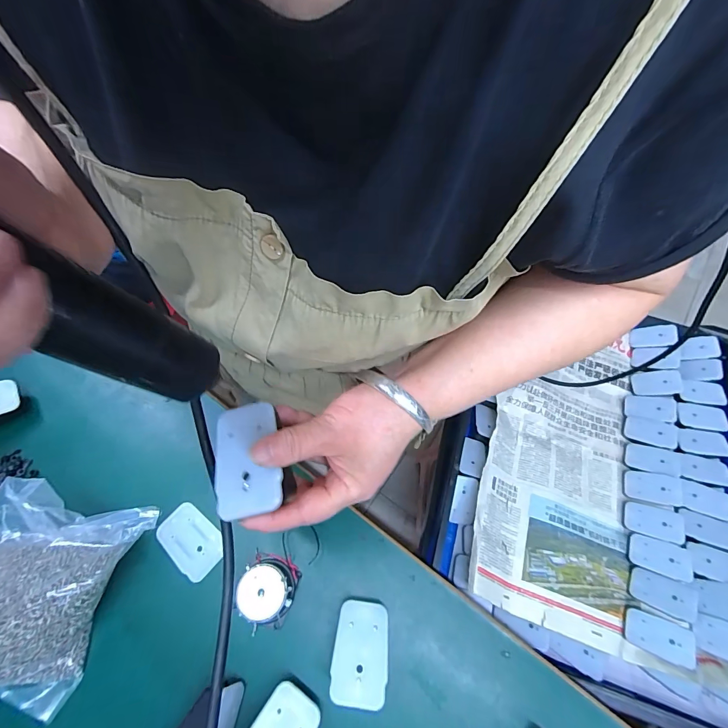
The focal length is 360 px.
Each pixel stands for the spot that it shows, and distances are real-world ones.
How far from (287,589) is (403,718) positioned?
14.2 cm

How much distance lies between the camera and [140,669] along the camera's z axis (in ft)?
1.089

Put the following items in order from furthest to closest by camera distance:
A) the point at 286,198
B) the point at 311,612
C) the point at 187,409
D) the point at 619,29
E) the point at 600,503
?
the point at 600,503 > the point at 187,409 > the point at 311,612 > the point at 286,198 > the point at 619,29

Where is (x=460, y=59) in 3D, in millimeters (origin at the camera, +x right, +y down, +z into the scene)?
(32, -101, 121)

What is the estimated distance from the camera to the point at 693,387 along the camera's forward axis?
0.628m

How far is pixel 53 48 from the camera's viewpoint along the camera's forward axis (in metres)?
0.150

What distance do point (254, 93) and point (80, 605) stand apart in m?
0.402

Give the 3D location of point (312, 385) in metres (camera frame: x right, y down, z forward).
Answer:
(-0.046, 0.019, 0.323)

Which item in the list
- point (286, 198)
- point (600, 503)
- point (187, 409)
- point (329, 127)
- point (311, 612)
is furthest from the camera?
point (600, 503)

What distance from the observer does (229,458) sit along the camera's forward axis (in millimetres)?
236

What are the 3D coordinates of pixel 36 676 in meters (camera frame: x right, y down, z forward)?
(-0.269, 0.256, 0.298)

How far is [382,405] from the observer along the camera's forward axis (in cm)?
22.2

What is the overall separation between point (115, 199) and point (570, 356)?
0.294 metres

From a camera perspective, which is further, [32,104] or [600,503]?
[600,503]

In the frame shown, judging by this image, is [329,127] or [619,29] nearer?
[619,29]

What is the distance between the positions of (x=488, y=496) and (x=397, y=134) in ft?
1.671

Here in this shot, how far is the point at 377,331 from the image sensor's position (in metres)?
0.204

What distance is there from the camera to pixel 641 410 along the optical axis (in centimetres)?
61.8

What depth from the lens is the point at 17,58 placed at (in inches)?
6.00

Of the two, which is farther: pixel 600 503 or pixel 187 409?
pixel 600 503

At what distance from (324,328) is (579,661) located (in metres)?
0.558

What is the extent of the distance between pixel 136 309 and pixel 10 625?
311 mm

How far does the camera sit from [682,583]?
47.6 centimetres
